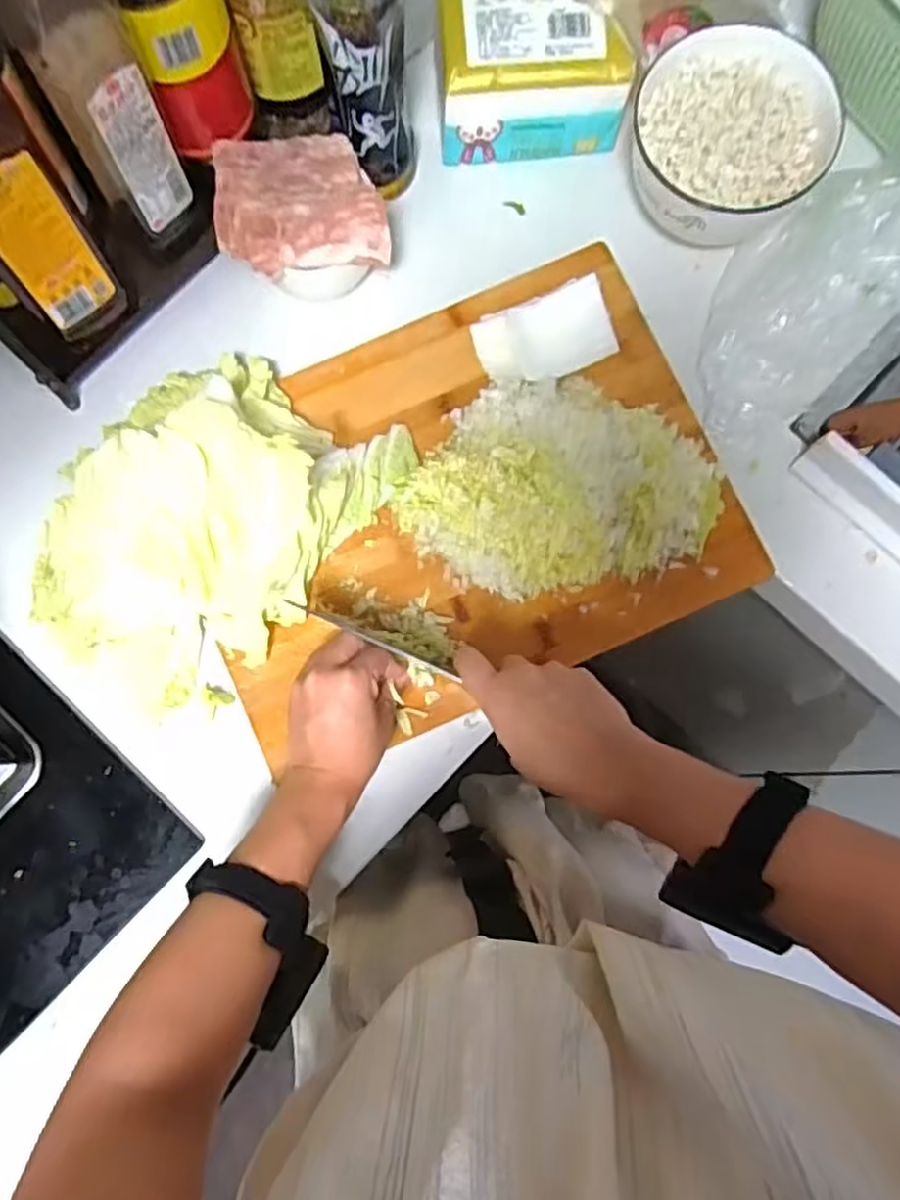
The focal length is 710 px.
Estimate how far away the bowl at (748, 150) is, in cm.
55.5
